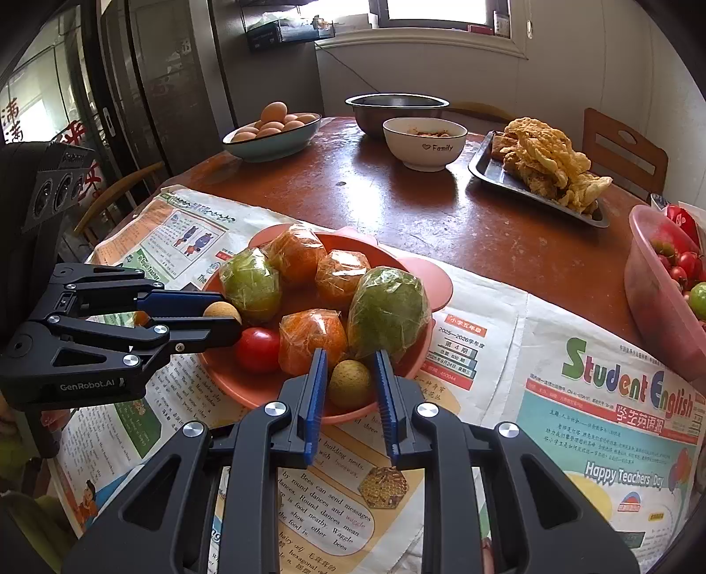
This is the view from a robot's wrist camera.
What's the distance to the spot at pixel (468, 145) from the camera position (cm)? Just the number. 40.5
How far is the spot at pixel (514, 128) from where the picture was taken (cm)? Just the number. 27.5
Checking: how far is the spot at pixel (559, 356) from my camera right now (cm)? Just the number. 14.0
Can you tell me which is farther away, the spot at pixel (355, 488) or the spot at pixel (293, 279)? spot at pixel (293, 279)
What depth does the camera see the spot at pixel (296, 433) at (cm)? Just the number. 7.3
what's the real distance the spot at pixel (559, 356) to the spot at pixel (317, 220)
[cm] Just the number. 24.6
